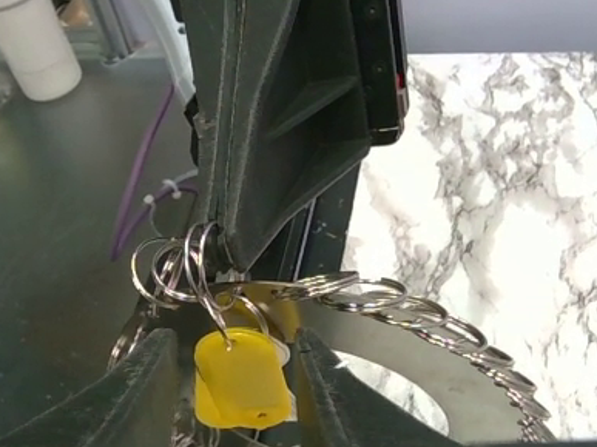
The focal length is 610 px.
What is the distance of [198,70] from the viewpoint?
167mm

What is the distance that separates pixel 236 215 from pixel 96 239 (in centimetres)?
44.8

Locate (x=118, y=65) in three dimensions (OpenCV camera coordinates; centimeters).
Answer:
(-22.9, -20.0, 76.6)

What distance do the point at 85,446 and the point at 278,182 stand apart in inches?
4.21

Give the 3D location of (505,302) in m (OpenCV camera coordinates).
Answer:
(0.156, 0.061, 0.466)

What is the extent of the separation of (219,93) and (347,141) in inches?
2.20

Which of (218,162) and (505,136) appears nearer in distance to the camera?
(218,162)

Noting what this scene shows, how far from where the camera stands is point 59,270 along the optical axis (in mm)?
540

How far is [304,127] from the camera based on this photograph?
189mm

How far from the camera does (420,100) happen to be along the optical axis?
2.110ft

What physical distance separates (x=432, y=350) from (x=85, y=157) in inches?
21.96

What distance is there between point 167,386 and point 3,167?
0.634 meters

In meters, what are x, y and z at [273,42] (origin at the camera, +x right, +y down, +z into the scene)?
(-0.007, -0.047, 0.162)

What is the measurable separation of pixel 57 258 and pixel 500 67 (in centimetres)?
49.4

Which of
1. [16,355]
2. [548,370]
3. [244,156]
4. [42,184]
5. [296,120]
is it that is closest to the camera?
[244,156]

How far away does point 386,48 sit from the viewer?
19.5cm

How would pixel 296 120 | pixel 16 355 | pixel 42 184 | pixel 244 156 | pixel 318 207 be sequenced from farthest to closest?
pixel 42 184
pixel 318 207
pixel 16 355
pixel 296 120
pixel 244 156

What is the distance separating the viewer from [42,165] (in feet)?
2.124

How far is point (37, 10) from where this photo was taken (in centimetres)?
66.4

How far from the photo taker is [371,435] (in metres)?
0.080

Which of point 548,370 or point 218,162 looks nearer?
point 218,162

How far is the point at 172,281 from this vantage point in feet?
0.530
